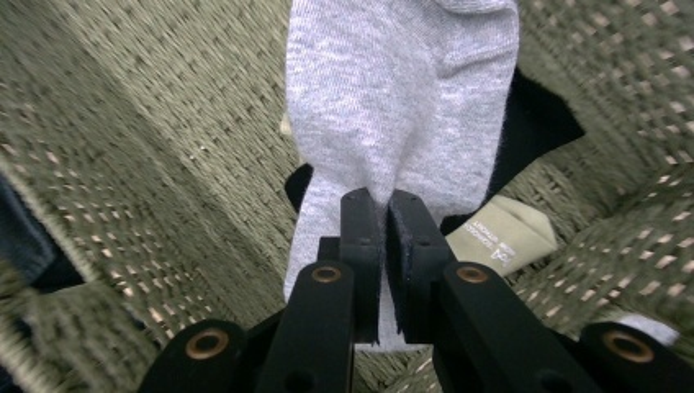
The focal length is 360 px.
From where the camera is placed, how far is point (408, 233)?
8.3cm

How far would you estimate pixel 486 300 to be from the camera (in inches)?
2.48

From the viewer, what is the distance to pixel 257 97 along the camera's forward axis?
0.719 ft

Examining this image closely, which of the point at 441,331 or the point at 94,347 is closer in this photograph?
the point at 441,331

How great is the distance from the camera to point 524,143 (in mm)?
196

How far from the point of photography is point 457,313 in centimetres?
6.3

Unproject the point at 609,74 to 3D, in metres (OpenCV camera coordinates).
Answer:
(0.135, -0.062, 0.181)

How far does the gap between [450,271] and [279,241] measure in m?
0.161

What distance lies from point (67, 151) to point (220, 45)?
108 millimetres

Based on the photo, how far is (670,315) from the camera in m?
0.118

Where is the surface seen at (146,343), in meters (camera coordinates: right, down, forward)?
(-0.087, 0.064, 0.154)

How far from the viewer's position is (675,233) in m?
0.149

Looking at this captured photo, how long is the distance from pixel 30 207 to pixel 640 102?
297 millimetres

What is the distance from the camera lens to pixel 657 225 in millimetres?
161

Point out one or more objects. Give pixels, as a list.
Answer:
- light grey sock [401, 107]

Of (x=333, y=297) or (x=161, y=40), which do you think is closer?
(x=333, y=297)

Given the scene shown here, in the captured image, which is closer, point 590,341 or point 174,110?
point 590,341

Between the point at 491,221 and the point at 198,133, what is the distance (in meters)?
0.181
